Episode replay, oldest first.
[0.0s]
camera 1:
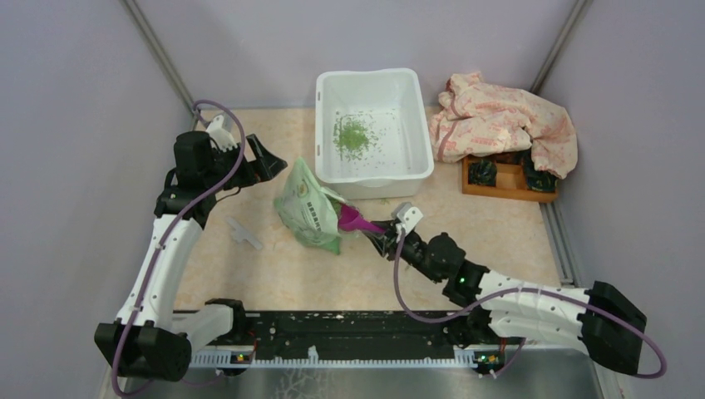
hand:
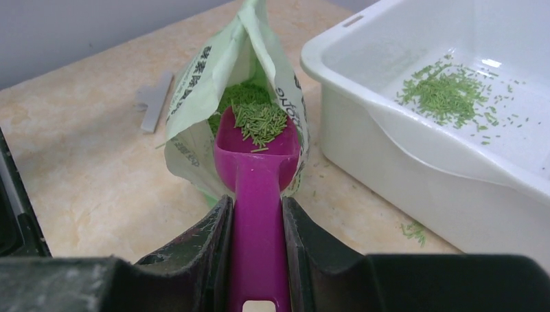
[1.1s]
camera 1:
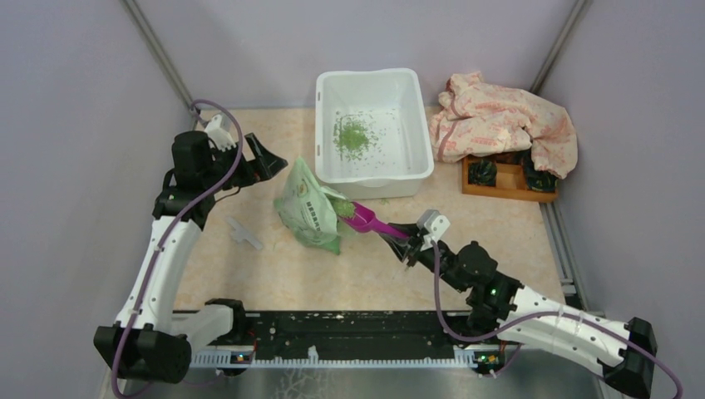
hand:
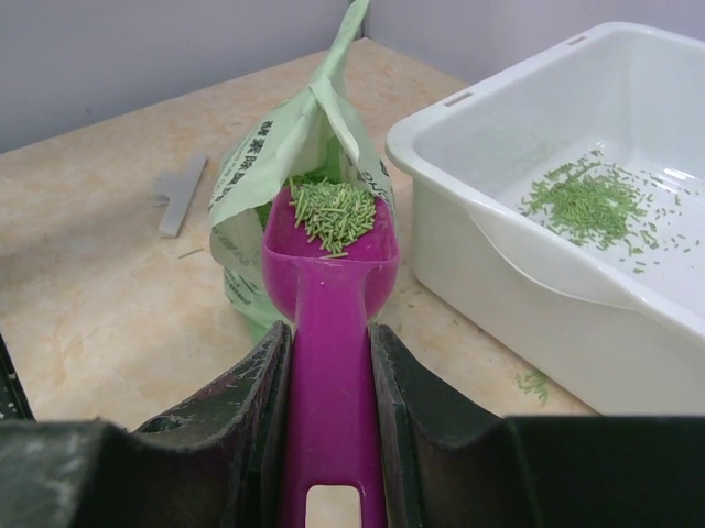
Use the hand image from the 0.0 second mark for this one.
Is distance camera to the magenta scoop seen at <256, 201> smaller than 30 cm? Yep.
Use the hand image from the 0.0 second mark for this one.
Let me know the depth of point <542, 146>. About 40.7 cm.
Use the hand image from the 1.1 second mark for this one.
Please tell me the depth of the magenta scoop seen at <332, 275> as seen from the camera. I'd estimate 16.2 cm.
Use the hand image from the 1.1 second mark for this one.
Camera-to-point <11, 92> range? 62.6 cm.
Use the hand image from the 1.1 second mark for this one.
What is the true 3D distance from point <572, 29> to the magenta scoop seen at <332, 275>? 64.8 cm
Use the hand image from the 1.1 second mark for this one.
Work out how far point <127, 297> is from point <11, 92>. Estimated: 39.9 cm.
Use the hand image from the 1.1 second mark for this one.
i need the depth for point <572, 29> About 63.7 cm from the camera.
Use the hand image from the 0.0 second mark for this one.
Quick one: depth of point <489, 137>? About 41.9 cm from the camera.
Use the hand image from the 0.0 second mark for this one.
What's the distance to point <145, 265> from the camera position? Looks like 6.6 cm.
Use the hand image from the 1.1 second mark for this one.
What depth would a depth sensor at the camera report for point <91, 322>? It's about 42.5 cm away.
